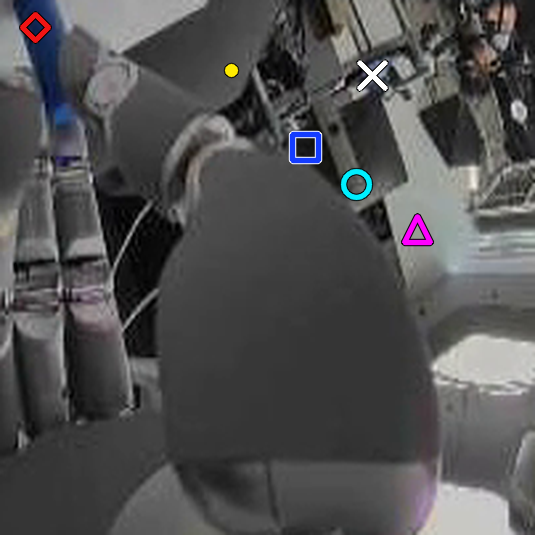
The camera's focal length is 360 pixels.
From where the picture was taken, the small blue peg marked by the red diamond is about 9 centimetres away.
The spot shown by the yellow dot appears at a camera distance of 41 centimetres.
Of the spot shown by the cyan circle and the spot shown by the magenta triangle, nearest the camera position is the spot shown by the cyan circle.
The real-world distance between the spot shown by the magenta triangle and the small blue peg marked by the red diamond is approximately 359 centimetres.
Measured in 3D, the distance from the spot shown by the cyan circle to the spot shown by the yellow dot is 88 centimetres.
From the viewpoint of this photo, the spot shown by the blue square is 125 centimetres away.
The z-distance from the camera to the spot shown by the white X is 133 centimetres.
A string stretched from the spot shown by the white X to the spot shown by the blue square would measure 38 centimetres.
